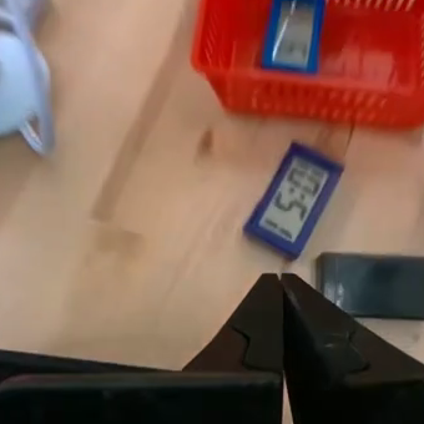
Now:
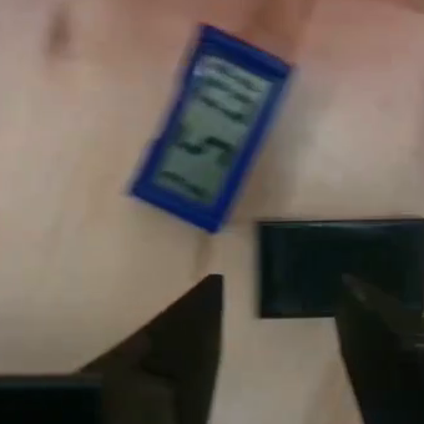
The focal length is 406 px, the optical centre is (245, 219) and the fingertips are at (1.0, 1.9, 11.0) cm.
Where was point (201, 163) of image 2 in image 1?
[288, 216]
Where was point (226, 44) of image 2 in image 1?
[306, 151]
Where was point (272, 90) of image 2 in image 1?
[330, 177]
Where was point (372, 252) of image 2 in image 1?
[395, 275]
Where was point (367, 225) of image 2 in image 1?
[390, 258]
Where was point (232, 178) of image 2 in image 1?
[305, 227]
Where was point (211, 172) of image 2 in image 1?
[293, 222]
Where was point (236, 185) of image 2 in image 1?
[308, 230]
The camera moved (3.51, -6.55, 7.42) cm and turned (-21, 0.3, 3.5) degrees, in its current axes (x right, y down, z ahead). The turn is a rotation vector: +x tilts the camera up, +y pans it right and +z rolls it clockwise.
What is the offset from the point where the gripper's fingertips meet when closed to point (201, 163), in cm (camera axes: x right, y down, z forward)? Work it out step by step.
Match in image 1: (288, 216)
Lens distortion: small
With the camera's turn undone = (288, 216) rotated by (21, -0.3, -3.5) degrees = (284, 57)
Parallax in y = 57 - 163 = -106 px
Pixels from centre = 57 - 219 = -162 px
Depth = (focal length * move down - pixels from centre * move ahead) / parallax = (406 * (-6.55) - (-162) * 7.42) / (-106) = (-2659.3 - (-1202.04)) / (-106) = -1457.26 / (-106) = 13.7 cm
Right of the camera = (x - centre x) * depth / focal length = (201 - 245) * 13.7 / 406 = -1.5 cm
Down from the camera = (y - centre y) * depth / focal length = (163 - 219) * 13.7 / 406 = -1.9 cm
Offset = (right, down, depth) - fingertips = (-1.5, -1.9, 13.7) - (1.0, 1.9, 11.0) = (-2.5, -3.8, 2.7) cm
Between the fingers? no
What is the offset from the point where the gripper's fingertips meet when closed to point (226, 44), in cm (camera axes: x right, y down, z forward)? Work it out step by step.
Match in image 1: (306, 151)
Lens distortion: small
With the camera's turn undone = (306, 151) rotated by (21, -0.3, -3.5) degrees = (303, -24)
Parallax in x = 303 - 226 = 77 px
Pixels from centre = 303 - 245 = 58 px
Depth = (focal length * move right - pixels from centre * move ahead) / parallax = (406 * 3.51 - 58 * 7.42) / 77 = (1425.06 - 430.36) / 77 = 994.7 / 77 = 12.9 cm
Right of the camera = (x - centre x) * depth / focal length = (226 - 245) * 12.9 / 406 = -0.6 cm
Down from the camera = (y - centre y) * depth / focal length = (44 - 219) * 12.9 / 406 = -5.6 cm
Offset = (right, down, depth) - fingertips = (-0.6, -5.6, 12.9) - (1.0, 1.9, 11.0) = (-1.6, -7.5, 1.9) cm
Between the fingers? no
